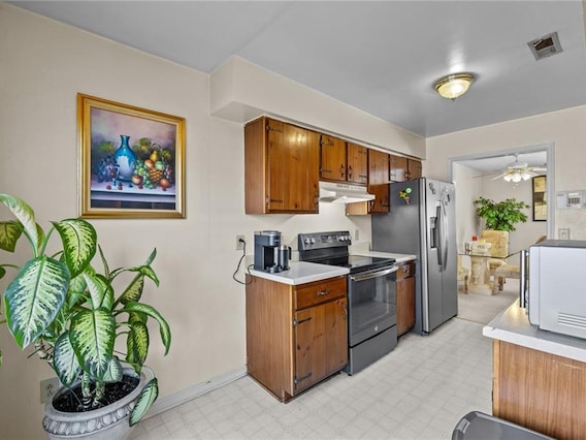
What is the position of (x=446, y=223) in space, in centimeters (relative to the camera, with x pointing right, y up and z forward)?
(186, -4, 365)

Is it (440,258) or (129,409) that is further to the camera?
(440,258)

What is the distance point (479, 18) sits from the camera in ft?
5.76

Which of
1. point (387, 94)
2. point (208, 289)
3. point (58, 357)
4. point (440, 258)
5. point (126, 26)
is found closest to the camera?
point (58, 357)

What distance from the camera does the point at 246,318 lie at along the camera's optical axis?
102 inches

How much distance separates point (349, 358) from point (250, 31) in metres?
2.55

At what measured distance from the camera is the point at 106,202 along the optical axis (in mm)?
1883

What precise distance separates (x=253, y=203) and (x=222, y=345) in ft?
3.89

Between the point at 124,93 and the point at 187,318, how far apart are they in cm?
164

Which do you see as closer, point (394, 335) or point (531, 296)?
point (531, 296)

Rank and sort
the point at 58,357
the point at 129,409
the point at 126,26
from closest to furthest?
the point at 58,357 → the point at 129,409 → the point at 126,26

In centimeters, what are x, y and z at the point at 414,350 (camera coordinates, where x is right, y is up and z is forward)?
(122, -132, 302)

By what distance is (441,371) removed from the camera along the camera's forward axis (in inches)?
103

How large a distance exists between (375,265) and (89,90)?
259cm

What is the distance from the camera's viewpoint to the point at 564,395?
3.45 feet

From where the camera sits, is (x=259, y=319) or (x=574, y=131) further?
(x=574, y=131)

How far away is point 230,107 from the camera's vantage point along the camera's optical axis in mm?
2242

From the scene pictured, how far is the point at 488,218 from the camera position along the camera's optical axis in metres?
6.49

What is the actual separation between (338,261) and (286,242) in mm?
582

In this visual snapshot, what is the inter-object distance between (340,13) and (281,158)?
1.08 m

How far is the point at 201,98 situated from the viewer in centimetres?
233

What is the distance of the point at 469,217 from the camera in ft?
21.6

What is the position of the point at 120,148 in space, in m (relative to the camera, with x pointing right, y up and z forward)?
(-1.13, 0.47, 1.93)
